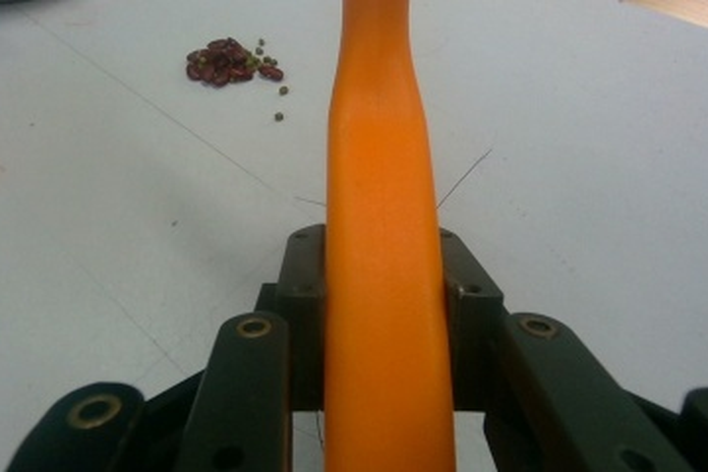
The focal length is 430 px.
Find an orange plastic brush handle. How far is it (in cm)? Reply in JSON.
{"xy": [384, 197], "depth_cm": 8.9}
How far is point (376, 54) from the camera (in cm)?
10.6
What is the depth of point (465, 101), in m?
0.261
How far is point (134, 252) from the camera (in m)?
0.207
